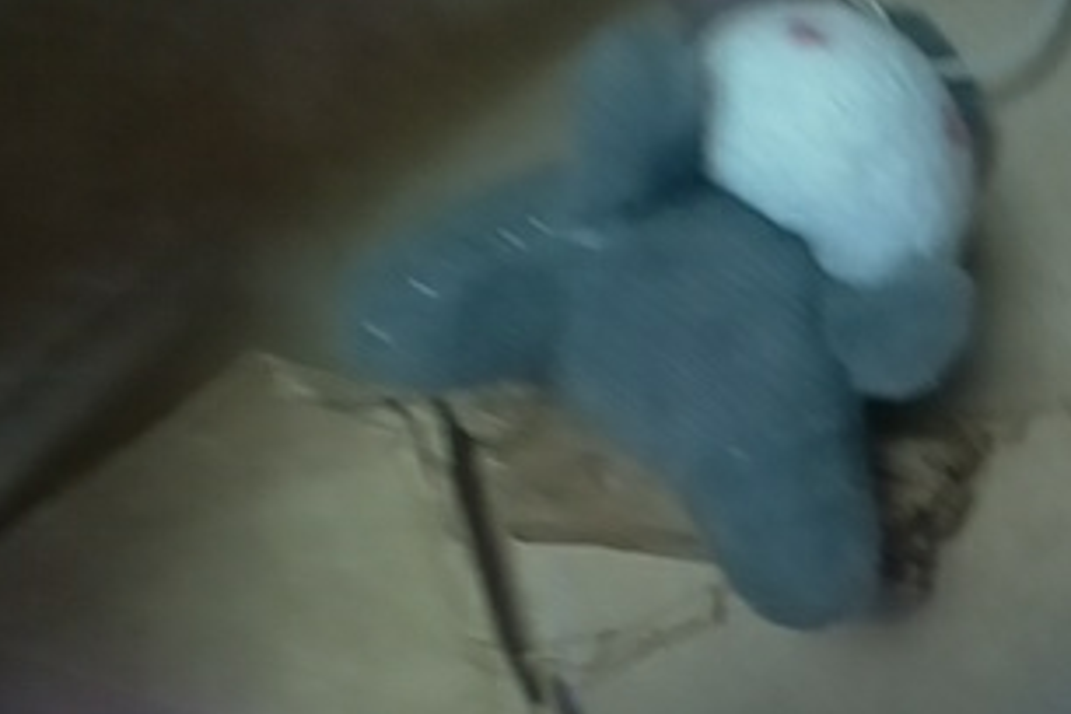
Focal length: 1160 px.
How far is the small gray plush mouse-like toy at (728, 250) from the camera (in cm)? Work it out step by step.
Real size ≈ 4.7 cm
Edge pixels: (615, 440), (868, 17)
Apparent size = √((868 - 615)² + (440 - 17)²) = 493 px
Distance = focal length · real size / apparent size = 1160 · 4.7 / 493 = 11.1 cm
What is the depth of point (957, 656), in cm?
13.7
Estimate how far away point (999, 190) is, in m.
0.137
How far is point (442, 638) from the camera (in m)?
0.151
